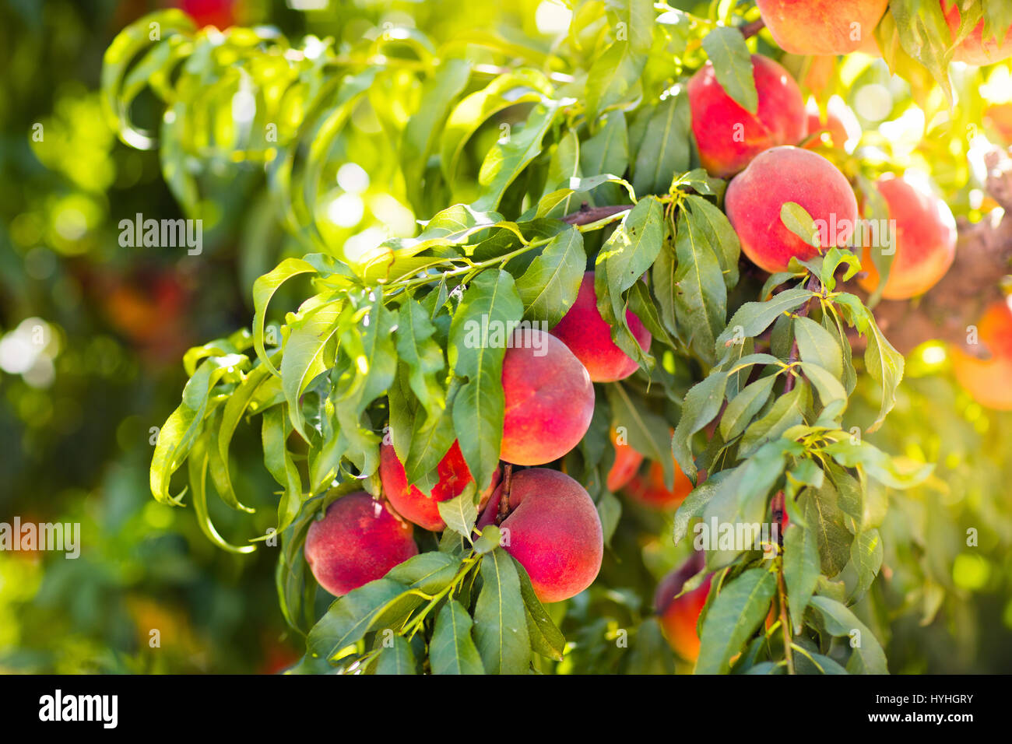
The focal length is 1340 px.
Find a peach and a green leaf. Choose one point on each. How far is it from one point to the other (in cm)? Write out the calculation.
Peach: pixel (543, 399), depth: about 72.6 cm
Green leaf: pixel (482, 369), depth: about 68.6 cm
Offset across the image: about 3.7 cm
Depth offset = 72.6 - 68.6 = 4.0 cm
Straight-line distance = sqrt(offset across the image^2 + depth offset^2) = sqrt(3.7^2 + 4.0^2) = 5.4 cm
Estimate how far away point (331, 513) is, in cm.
83.0
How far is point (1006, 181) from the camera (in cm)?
94.5
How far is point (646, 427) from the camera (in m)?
0.910
